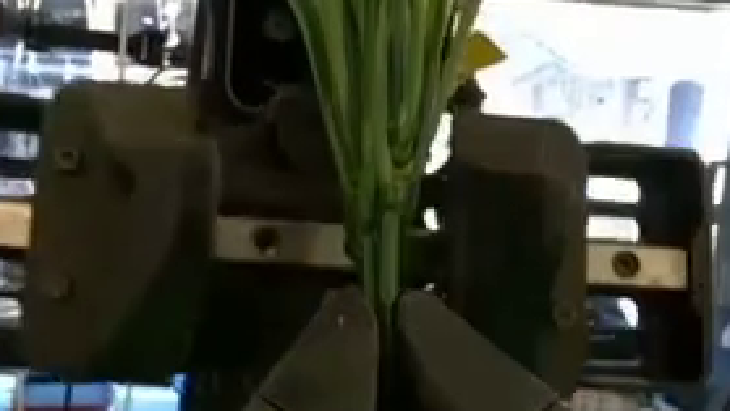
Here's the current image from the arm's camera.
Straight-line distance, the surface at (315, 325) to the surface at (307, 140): 11 cm.
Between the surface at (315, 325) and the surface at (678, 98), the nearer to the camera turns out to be the surface at (315, 325).
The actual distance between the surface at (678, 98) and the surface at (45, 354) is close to 356 cm.
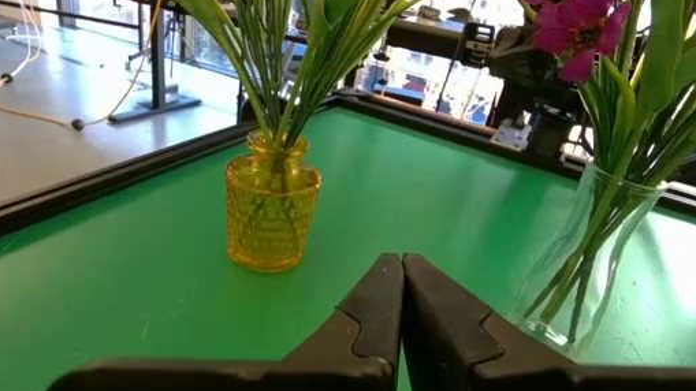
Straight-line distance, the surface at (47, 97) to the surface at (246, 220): 312 cm.
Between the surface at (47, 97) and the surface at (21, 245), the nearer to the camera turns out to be the surface at (21, 245).
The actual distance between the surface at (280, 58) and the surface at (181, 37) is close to 399 cm.
